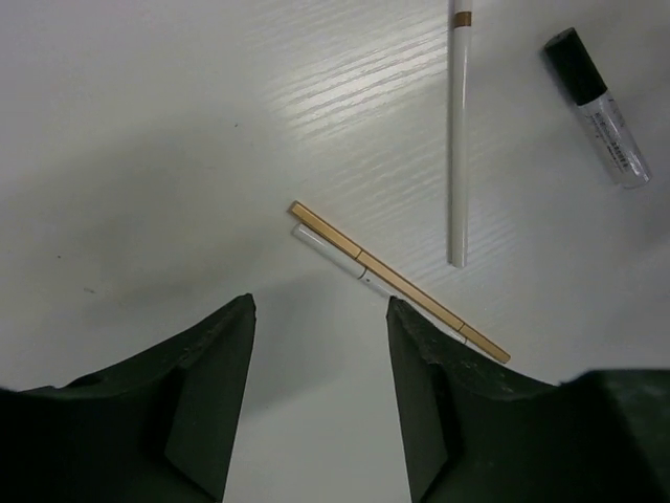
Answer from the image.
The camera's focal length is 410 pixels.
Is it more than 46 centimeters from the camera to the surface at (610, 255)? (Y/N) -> N
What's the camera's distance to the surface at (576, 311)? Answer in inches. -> Looks like 9.4 inches.
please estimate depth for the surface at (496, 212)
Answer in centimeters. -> Around 21.4 centimeters.
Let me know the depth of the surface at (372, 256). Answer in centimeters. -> Approximately 20.7 centimeters.
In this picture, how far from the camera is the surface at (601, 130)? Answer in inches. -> Looks like 8.0 inches.
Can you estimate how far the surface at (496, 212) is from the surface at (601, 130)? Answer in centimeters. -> Best guess: 6.4 centimeters.
